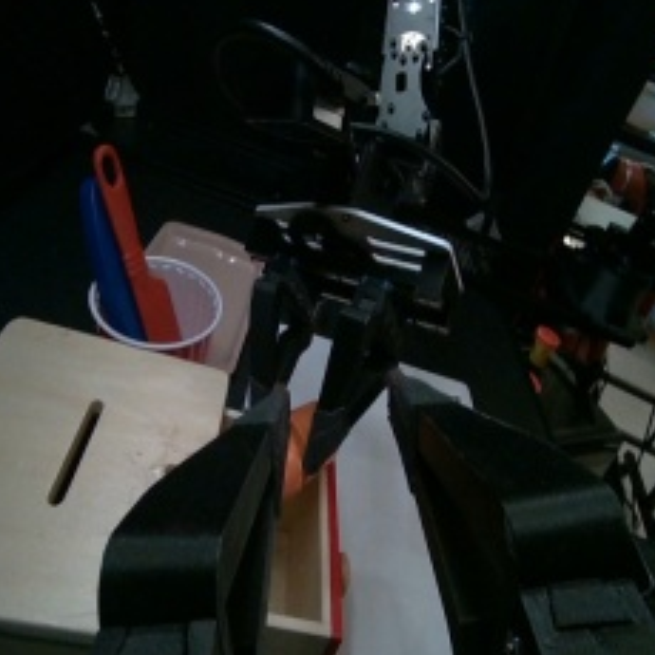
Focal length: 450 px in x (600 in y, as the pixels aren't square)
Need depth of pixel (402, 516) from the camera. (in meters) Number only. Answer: 0.405
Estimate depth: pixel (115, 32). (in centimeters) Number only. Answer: 72.3
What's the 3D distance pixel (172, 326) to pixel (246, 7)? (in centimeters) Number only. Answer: 48.5
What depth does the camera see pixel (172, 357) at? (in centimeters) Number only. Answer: 30.9
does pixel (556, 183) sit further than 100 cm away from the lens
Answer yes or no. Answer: no
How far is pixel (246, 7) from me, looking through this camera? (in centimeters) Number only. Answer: 69.8
